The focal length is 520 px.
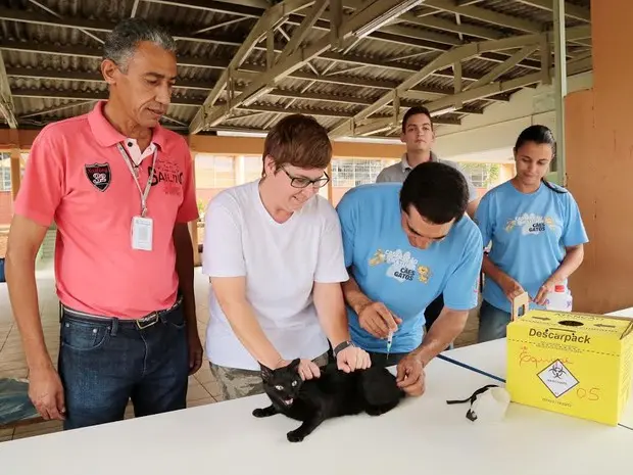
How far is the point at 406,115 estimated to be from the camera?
275cm

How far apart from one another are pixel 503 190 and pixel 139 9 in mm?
4874

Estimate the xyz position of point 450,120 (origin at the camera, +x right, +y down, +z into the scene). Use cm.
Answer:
(309, -271, 1191)

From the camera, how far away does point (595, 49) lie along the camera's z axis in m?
2.68

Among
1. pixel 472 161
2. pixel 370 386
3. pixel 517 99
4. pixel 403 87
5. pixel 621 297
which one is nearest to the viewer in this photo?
pixel 370 386

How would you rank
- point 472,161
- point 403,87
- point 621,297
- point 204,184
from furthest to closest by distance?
point 204,184 > point 472,161 > point 403,87 > point 621,297

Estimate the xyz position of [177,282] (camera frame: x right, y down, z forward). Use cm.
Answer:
(-39, 12, 144)

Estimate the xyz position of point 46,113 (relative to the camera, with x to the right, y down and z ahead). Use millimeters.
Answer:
(-4677, -2139, 8953)

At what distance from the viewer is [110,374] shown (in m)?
1.29

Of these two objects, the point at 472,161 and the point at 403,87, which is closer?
the point at 403,87

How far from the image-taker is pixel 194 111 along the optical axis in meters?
9.73

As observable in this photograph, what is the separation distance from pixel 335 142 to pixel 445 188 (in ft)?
34.6

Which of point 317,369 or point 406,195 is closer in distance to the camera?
point 317,369

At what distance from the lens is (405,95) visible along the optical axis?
945cm

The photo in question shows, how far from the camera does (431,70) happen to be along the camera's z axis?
25.2ft

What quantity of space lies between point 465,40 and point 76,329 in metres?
7.09

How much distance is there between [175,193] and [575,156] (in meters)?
2.31

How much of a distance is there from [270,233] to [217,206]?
0.48 ft

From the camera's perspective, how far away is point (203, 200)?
14.4 metres

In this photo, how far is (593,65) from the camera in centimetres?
270

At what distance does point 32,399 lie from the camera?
1231 millimetres

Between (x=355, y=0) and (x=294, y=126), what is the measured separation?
3895 millimetres
